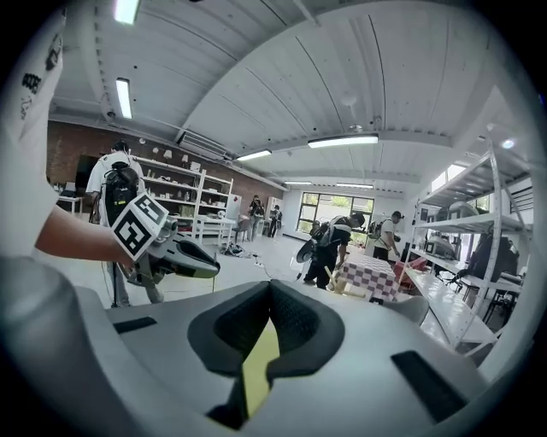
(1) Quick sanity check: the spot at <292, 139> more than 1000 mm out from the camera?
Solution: yes
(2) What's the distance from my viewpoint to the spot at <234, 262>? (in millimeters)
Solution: 2602 mm
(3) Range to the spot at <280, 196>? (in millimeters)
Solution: 6039 mm
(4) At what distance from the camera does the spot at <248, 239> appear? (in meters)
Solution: 4.415 m
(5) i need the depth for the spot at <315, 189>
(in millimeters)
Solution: 5171 mm
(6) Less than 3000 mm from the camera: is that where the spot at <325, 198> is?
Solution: no
